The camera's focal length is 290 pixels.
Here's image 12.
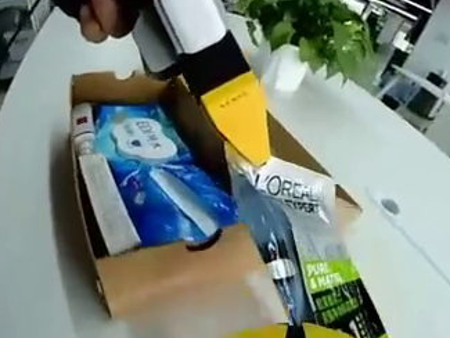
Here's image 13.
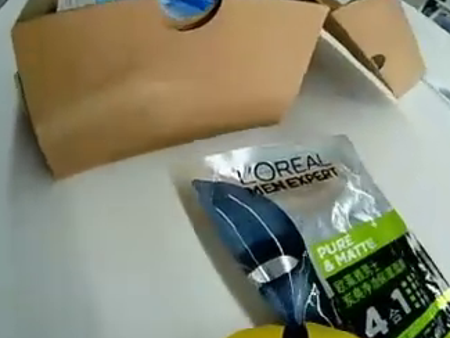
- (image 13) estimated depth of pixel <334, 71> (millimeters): 270
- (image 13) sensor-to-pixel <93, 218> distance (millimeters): 135
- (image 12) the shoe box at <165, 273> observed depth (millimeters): 197
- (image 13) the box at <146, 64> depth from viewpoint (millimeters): 122
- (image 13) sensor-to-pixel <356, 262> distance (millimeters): 130
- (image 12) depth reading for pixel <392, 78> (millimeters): 3416
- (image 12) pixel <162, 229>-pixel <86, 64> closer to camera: pixel <162, 229>
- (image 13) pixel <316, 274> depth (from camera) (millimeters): 123
